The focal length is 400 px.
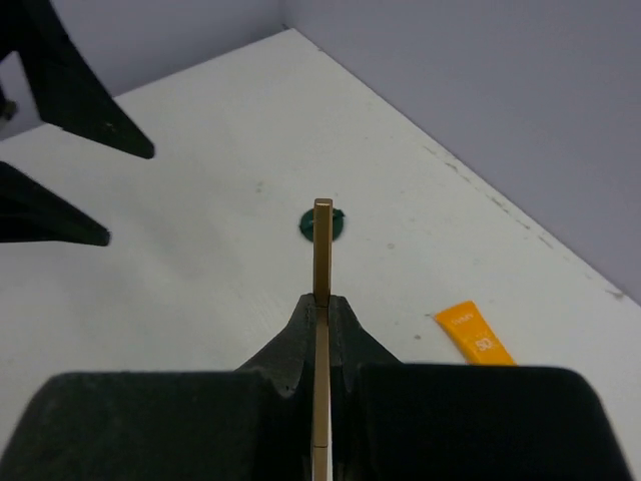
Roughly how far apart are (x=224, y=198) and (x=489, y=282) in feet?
1.059

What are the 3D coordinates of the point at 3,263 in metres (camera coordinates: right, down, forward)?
(-0.373, 0.023, 0.451)

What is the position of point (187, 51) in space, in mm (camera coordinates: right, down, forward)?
(-241, -336, 685)

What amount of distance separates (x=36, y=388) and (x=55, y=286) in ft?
0.366

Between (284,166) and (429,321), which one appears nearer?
(429,321)

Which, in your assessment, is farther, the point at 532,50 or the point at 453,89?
the point at 453,89

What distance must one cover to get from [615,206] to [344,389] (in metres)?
0.429

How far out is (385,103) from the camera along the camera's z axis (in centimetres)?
58.3

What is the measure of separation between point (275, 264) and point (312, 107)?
0.269 metres

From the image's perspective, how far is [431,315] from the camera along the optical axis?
1.304 ft

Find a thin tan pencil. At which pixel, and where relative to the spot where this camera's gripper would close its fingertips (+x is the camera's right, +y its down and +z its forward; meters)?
(322, 251), offset (0.001, -0.021, -0.008)

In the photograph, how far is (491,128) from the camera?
0.448 m

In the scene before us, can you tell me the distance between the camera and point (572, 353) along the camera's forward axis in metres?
0.371

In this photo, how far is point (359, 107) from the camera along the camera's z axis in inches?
22.78

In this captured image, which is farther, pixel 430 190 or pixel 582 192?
pixel 430 190

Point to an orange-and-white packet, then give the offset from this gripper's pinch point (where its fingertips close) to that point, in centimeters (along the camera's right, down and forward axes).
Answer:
[476, 337], offset (14.4, 6.5, 22.1)

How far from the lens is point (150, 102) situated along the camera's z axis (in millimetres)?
606

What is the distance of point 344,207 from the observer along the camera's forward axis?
0.477 m

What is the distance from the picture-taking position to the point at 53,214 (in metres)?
0.208
